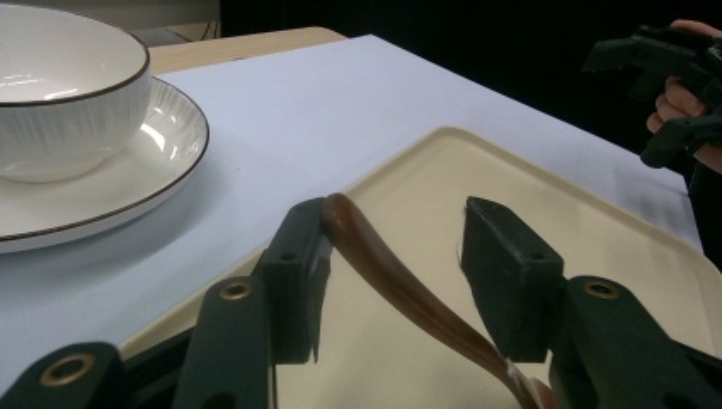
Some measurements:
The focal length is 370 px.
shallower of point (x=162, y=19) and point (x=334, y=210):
Point (x=334, y=210).
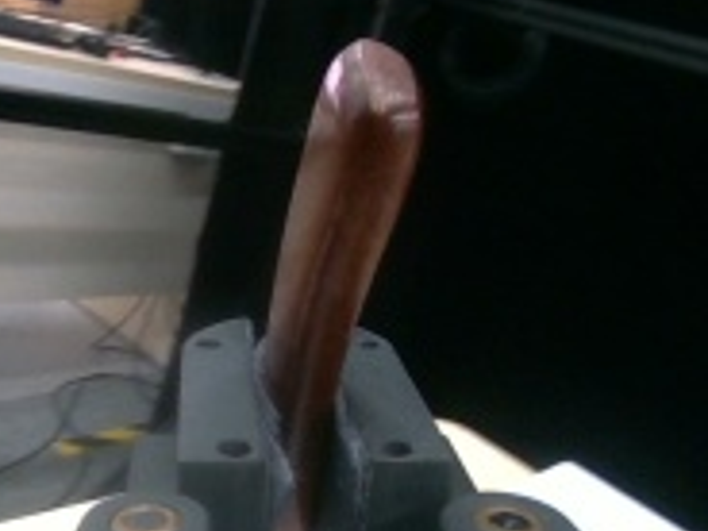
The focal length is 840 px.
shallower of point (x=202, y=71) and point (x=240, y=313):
Point (x=240, y=313).
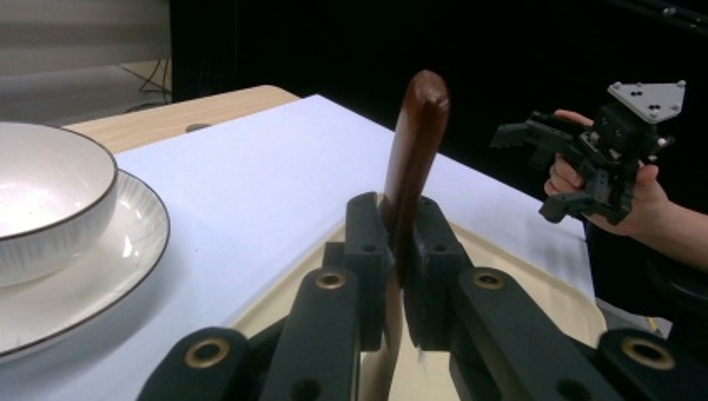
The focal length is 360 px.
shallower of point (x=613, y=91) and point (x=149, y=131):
Point (x=613, y=91).
